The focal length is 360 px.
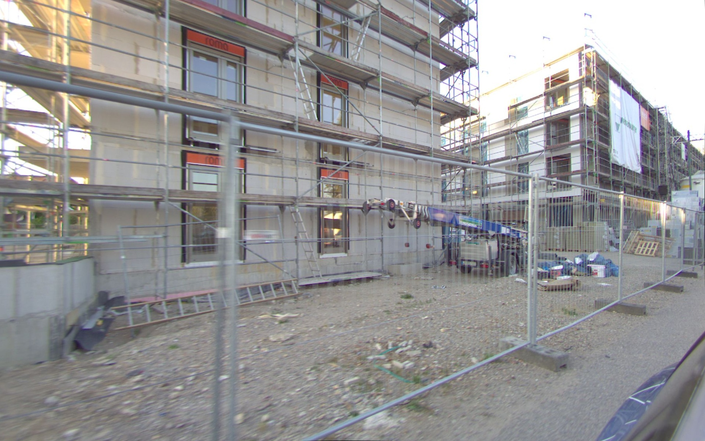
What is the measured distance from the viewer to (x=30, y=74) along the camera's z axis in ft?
4.15

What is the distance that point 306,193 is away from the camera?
35.7ft

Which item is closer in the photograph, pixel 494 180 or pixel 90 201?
pixel 90 201

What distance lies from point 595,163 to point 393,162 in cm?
2229

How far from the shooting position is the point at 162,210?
8389mm

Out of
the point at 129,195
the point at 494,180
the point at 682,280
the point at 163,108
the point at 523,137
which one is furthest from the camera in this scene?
the point at 494,180

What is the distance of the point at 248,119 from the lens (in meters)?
1.91

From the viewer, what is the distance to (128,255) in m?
7.90

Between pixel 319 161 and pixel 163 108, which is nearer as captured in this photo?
pixel 163 108

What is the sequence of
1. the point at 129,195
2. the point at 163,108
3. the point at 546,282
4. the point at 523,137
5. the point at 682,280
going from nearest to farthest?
1. the point at 163,108
2. the point at 129,195
3. the point at 546,282
4. the point at 682,280
5. the point at 523,137

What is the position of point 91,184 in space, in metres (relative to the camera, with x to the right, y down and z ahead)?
(-5.24, -0.63, 7.45)

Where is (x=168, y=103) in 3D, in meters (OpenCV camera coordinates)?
(-0.78, -0.47, 1.58)

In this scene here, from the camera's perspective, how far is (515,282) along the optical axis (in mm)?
8652

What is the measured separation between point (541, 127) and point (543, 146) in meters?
1.41

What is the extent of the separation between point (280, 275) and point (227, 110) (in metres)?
8.88

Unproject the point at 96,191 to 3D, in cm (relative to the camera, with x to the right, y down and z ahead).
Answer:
(-454, -44, 660)

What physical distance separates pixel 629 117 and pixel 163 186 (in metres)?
34.1

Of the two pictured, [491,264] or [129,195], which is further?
[491,264]

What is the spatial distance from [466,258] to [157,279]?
847 centimetres

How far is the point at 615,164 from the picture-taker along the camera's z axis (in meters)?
28.6

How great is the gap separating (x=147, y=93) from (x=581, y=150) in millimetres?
29048

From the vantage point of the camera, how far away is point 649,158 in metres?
37.7

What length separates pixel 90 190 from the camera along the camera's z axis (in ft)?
21.4
